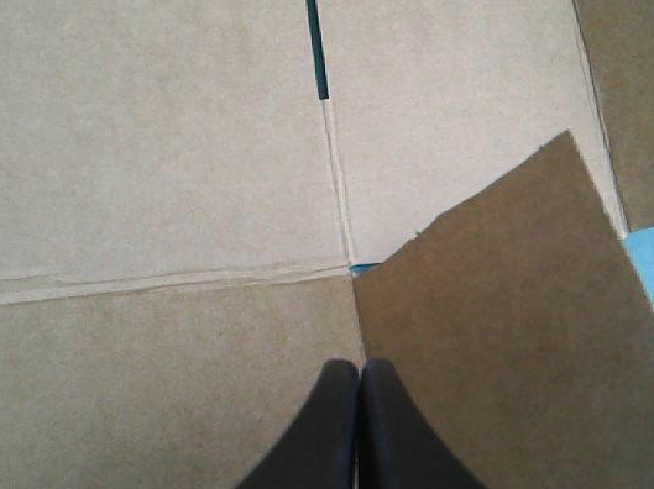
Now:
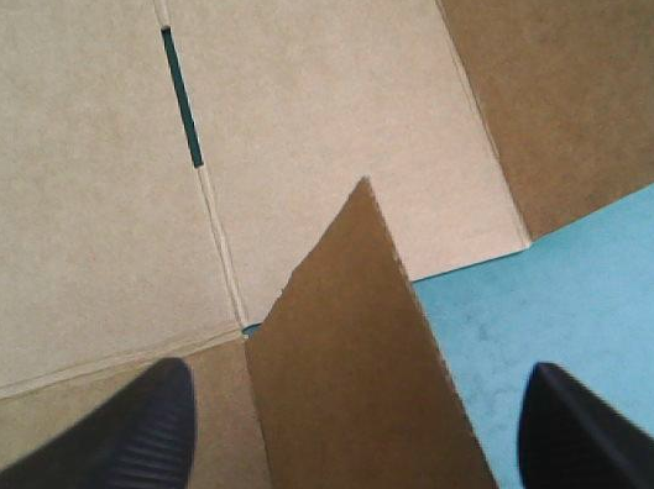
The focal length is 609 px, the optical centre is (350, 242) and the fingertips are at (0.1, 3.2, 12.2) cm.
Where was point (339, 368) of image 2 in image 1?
[497, 312]
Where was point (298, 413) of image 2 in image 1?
[427, 350]
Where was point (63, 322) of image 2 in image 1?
[175, 228]
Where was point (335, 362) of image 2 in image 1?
[492, 306]
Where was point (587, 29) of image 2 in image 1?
out of view
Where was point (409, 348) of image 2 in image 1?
[610, 298]
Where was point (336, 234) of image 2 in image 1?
[515, 183]
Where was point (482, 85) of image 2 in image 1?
[604, 75]
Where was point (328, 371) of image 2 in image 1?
[479, 313]
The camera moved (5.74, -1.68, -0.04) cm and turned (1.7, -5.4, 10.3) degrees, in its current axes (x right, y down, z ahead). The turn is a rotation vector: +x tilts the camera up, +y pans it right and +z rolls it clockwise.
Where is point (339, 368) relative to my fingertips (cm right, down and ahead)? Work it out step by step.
In image 1: (497, 312)
Lens distortion: small
With the camera's turn undone = (497, 312) rotated by (-1.7, 5.4, -10.3) degrees = (572, 299)
Parallax in x = 572 - 339 = 233 px
Pixels from centre = 572 - 350 = 222 px
Depth = (focal length × move right - pixels from centre × move ahead) / parallax = (609 × 5.74 - 222 × (-0.04)) / 233 = (3495.66 - (-8.88)) / 233 = 3504.54 / 233 = 15.0 cm
Right of the camera = (x - centre x) × depth / focal length = (339 - 350) × 15.0 / 609 = -0.3 cm
Down from the camera = (y - centre y) × depth / focal length = (368 - 242) × 15.0 / 609 = 3.1 cm
Offset = (right, down, depth) - fingertips = (-0.3, 3.1, 15.0) - (0.1, 3.2, 12.2) = (-0.4, -0.1, 2.8) cm
Between the fingers? no
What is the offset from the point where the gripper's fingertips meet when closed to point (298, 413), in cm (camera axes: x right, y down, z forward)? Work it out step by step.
In image 1: (427, 350)
Lens distortion: small
With the camera's turn undone = (427, 350) rotated by (-1.7, 5.4, -10.3) degrees = (507, 350)
Parallax in x = 507 - 298 = 209 px
Pixels from centre = 507 - 350 = 157 px
Depth = (focal length × move right - pixels from centre × move ahead) / parallax = (609 × 5.74 - 157 × (-0.04)) / 209 = (3495.66 - (-6.28)) / 209 = 3501.94 / 209 = 16.8 cm
Right of the camera = (x - centre x) × depth / focal length = (298 - 350) × 16.8 / 609 = -1.4 cm
Down from the camera = (y - centre y) × depth / focal length = (413 - 242) × 16.8 / 609 = 4.7 cm
Offset = (right, down, depth) - fingertips = (-1.4, 4.7, 16.8) - (0.1, 3.2, 12.2) = (-1.5, 1.5, 4.6) cm
Between the fingers? no
